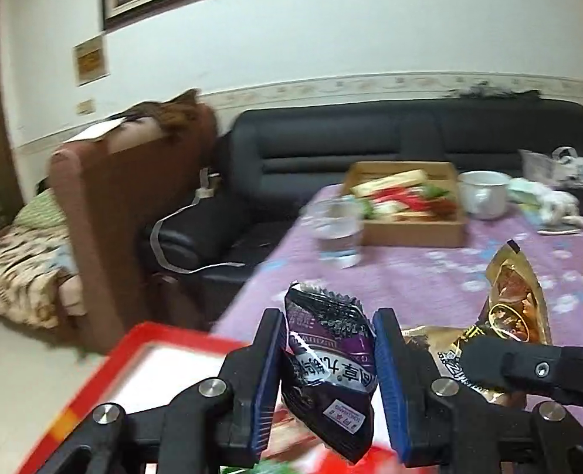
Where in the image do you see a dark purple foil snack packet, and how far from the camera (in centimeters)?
(331, 373), 10.1 centimeters

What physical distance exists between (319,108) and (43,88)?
219.6cm

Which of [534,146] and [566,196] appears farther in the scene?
[534,146]

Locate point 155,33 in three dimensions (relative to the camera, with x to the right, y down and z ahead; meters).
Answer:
(-0.825, -1.168, 1.767)

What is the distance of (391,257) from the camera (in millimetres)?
469

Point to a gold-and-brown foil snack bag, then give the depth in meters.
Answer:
[512,303], 0.162 meters

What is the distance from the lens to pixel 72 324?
1378 millimetres

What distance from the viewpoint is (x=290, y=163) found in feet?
5.197

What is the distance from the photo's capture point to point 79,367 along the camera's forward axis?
1383 millimetres

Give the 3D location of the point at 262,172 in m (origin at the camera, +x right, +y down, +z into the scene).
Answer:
(-0.133, -0.290, 1.614)

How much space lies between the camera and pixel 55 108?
7.154ft

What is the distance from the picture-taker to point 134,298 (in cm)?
131.9

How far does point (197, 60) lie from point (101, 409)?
2044 mm

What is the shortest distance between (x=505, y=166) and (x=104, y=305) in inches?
67.12

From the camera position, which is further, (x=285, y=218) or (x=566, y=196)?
(x=285, y=218)

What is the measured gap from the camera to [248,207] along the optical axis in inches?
63.01

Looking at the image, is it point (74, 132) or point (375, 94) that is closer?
point (375, 94)

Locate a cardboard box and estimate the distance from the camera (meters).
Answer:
(414, 226), 0.480 meters

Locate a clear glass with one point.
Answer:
[339, 230]

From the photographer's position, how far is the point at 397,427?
0.235 ft

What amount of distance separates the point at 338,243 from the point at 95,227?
993 mm
